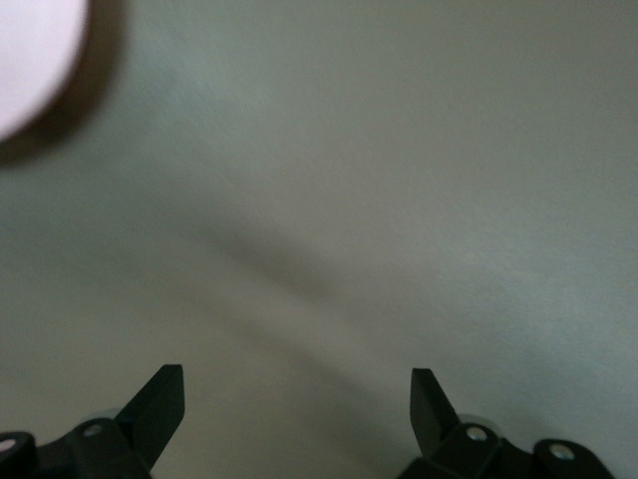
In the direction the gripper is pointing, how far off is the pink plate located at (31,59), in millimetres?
84
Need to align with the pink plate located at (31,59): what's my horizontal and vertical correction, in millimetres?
167 to the left / 168 up
